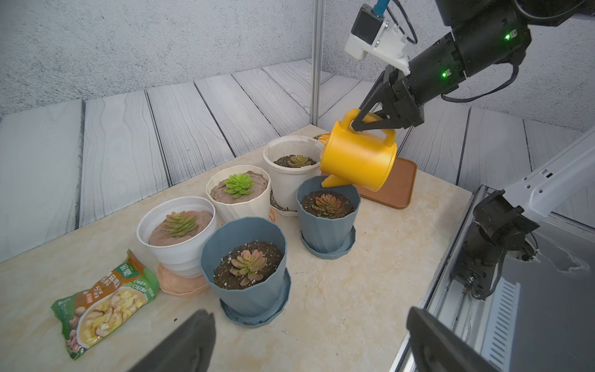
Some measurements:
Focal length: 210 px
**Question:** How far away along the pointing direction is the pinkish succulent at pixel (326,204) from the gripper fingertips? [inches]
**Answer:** Approximately 13.0 inches.

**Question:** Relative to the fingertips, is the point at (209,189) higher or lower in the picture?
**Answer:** In the picture, the point at (209,189) appears higher than the fingertips.

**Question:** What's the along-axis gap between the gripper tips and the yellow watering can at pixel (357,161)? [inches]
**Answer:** 11.3 inches in the pointing direction.

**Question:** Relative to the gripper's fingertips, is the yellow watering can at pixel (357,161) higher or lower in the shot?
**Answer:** The yellow watering can at pixel (357,161) is higher in the shot.

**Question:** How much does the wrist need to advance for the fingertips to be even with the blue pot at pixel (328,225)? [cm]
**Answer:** 27.3 centimetres in the pointing direction.

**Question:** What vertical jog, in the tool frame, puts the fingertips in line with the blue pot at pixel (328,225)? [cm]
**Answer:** Move 13.9 centimetres down.

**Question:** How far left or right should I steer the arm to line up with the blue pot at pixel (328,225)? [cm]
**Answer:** From here, 4.6 centimetres right.

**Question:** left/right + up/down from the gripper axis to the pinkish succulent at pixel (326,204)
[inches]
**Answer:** You'd move 1.9 inches right and 5.0 inches down.

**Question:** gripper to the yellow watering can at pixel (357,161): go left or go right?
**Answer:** Right for the yellow watering can at pixel (357,161).

